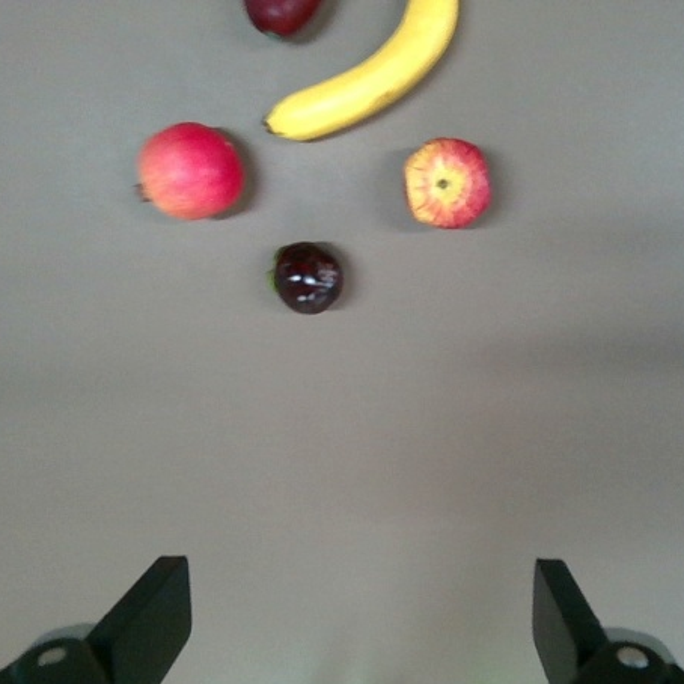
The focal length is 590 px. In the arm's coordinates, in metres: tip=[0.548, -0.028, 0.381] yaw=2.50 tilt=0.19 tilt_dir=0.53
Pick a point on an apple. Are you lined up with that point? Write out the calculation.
Apple: at (445, 174)
Where the gripper would land: (418, 325)
Error right in the picture ≈ 0.025 m
Error up in the picture ≈ 0.129 m
Picture right, in the arm's axes = (cos(yaw), sin(yaw)) = (cos(2.50), sin(2.50)) = (-0.801, 0.598)
Picture up, in the arm's axes = (-sin(yaw), cos(yaw)) = (-0.598, -0.801)
Move = error right × picture right + error up × picture up = 0.025 × (-0.801, 0.598) + 0.129 × (-0.598, -0.801) = (-0.097, -0.088) m
Target = tip + move = (0.548, -0.028) + (-0.097, -0.088) = (0.451, -0.116) m
Length of the move = √((-0.097)² + (-0.088)²) = 0.131 m
Lined up (within 0.02 m)? 0.131 ≥ 0.02, so no
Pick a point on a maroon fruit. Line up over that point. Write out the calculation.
Maroon fruit: at (308, 271)
Where the gripper would land: (418, 325)
Error right in the picture ≈ -0.088 m
Error up in the picture ≈ 0.056 m
Picture right, in the arm's axes = (cos(yaw), sin(yaw)) = (cos(2.50), sin(2.50)) = (-0.801, 0.598)
Picture up, in the arm's axes = (-sin(yaw), cos(yaw)) = (-0.598, -0.801)
Move = error right × picture right + error up × picture up = -0.088 × (-0.801, 0.598) + 0.056 × (-0.598, -0.801) = (0.037, -0.097) m
Target = tip + move = (0.548, -0.028) + (0.037, -0.097) = (0.585, -0.125) m
Length of the move = √(0.037² + (-0.097)²) = 0.104 m
Lined up to begin with (within 0.02 m)? 0.104 ≥ 0.02, so no
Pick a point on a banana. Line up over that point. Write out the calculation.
Banana: at (341, 101)
Where the gripper would land: (418, 325)
Error right in the picture ≈ -0.056 m
Error up in the picture ≈ 0.185 m
Picture right, in the arm's axes = (cos(yaw), sin(yaw)) = (cos(2.50), sin(2.50)) = (-0.801, 0.598)
Picture up, in the arm's axes = (-sin(yaw), cos(yaw)) = (-0.598, -0.801)
Move = error right × picture right + error up × picture up = -0.056 × (-0.801, 0.598) + 0.185 × (-0.598, -0.801) = (-0.066, -0.182) m
Target = tip + move = (0.548, -0.028) + (-0.066, -0.182) = (0.482, -0.210) m
Length of the move = √((-0.066)² + (-0.182)²) = 0.194 m
Lined up to begin with (within 0.02 m)? 0.194 ≥ 0.02, so no
